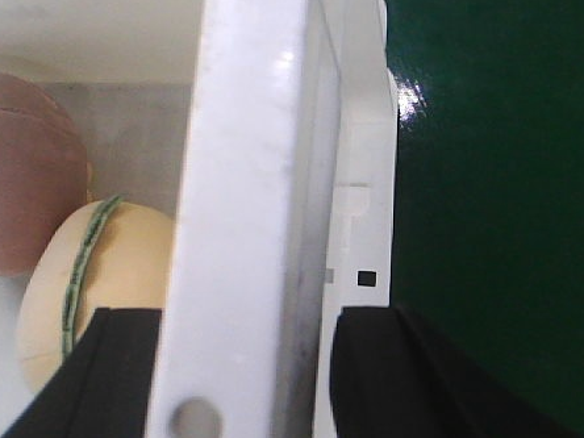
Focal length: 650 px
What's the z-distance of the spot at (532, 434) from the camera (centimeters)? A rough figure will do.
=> 8 centimeters
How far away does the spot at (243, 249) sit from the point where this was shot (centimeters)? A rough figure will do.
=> 8 centimeters
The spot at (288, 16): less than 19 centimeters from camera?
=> yes
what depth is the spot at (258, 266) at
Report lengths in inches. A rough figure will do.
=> 3 inches
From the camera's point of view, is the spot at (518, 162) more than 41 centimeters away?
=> no
